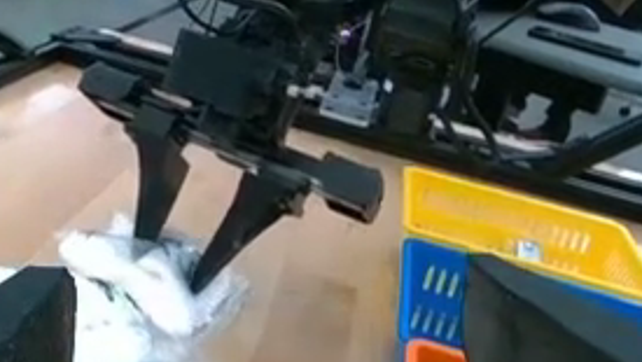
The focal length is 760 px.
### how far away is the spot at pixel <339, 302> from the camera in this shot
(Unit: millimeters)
About 494 mm.

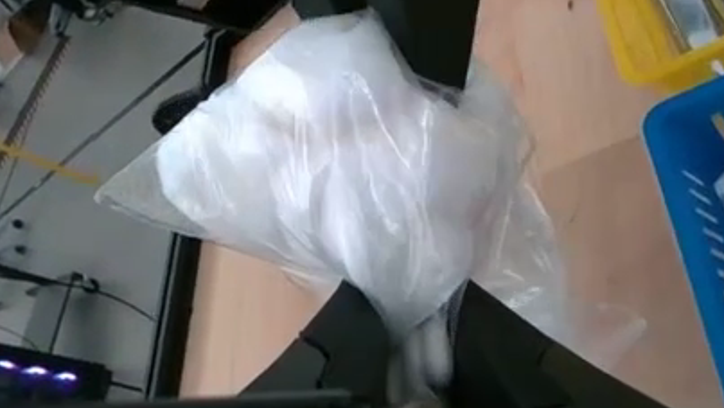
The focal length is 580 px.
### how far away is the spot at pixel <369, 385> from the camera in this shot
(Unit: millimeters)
About 66 mm.

